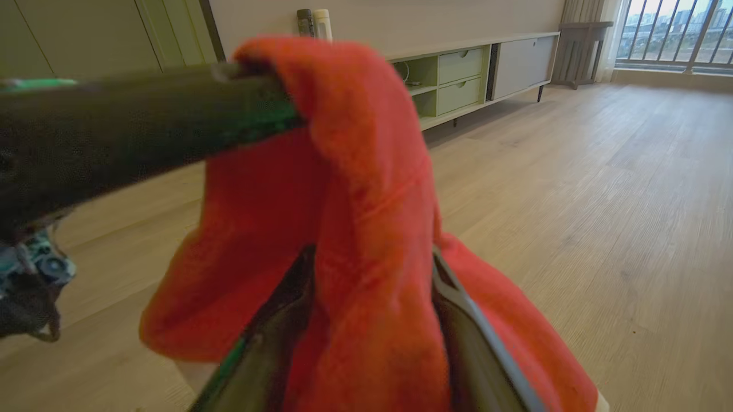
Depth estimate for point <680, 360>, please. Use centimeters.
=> Approximately 54.5 centimeters.
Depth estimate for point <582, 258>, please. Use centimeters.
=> Approximately 82.0 centimeters.
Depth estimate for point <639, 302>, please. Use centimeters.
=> Approximately 67.4 centimeters.
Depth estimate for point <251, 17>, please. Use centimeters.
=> Approximately 122.7 centimeters.
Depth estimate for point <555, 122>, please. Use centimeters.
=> Approximately 193.2 centimeters.
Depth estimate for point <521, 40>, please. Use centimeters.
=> Approximately 184.2 centimeters.
